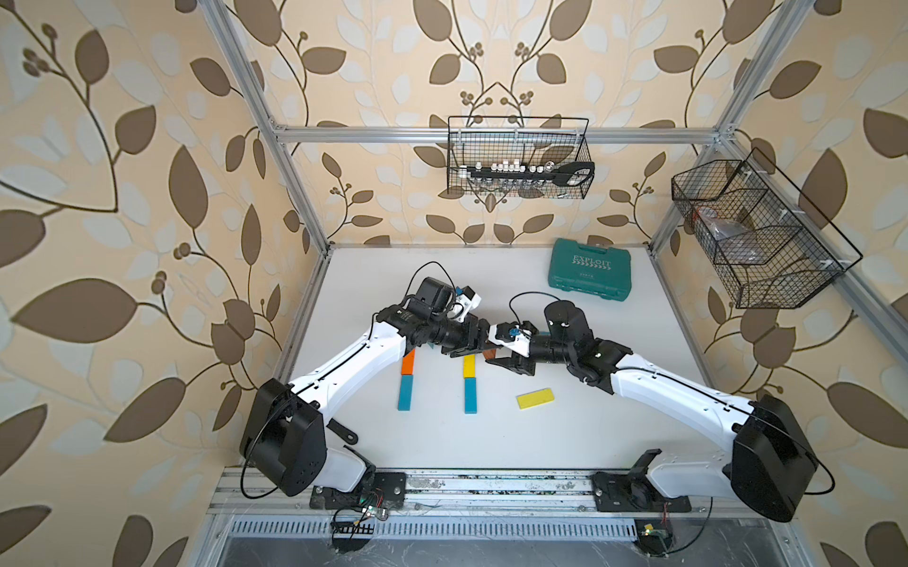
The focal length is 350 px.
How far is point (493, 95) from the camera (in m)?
0.874
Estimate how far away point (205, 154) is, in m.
0.731
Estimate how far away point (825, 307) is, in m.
0.681
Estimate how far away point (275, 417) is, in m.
0.468
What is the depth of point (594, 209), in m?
1.138
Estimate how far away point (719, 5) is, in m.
0.736
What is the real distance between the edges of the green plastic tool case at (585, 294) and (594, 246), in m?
0.185
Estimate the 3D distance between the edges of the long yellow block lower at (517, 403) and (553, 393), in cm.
9.6
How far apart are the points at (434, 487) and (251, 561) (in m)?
0.374
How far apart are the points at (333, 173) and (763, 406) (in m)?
1.099
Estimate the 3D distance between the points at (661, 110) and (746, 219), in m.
0.345
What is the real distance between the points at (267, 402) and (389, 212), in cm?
81.4
